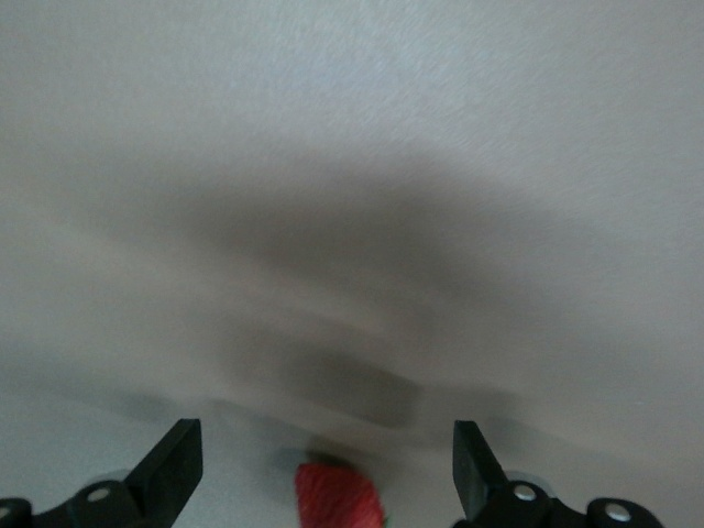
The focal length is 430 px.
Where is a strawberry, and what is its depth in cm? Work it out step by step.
Location: (336, 497)
Endpoints: (296, 495), (378, 495)
Apparent size = 378 - 296 = 82 px
Actual size ≈ 3.2 cm
Distance from the camera = focal length × actual size / apparent size = 430 × 3.2 / 82 = 16.8 cm
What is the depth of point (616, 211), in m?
0.135
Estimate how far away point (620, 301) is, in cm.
14.4
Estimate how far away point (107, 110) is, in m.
0.128
